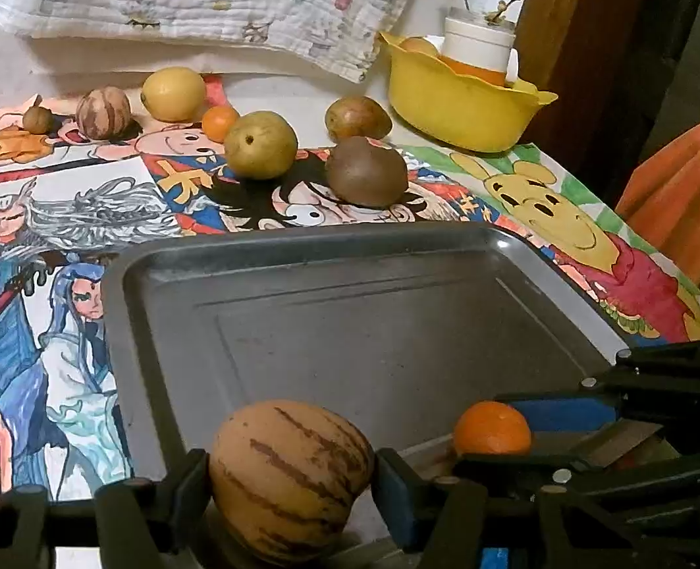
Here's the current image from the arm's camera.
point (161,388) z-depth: 19.3 cm.
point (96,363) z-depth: 19.6 cm.
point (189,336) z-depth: 22.3 cm.
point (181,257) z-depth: 25.5 cm.
